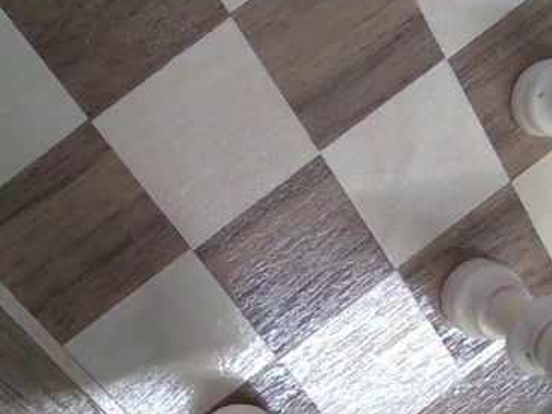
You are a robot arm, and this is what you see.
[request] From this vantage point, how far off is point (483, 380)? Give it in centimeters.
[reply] Roughly 13.6 cm.
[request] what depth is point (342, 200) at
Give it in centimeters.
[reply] Roughly 11.8 cm.
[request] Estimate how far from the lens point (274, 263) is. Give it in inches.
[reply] Roughly 4.6 in.
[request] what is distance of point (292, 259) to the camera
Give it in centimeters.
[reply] Roughly 11.8 cm.
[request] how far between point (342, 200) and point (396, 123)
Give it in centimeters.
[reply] Roughly 1.8 cm.
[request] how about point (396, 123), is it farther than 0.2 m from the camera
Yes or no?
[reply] No.
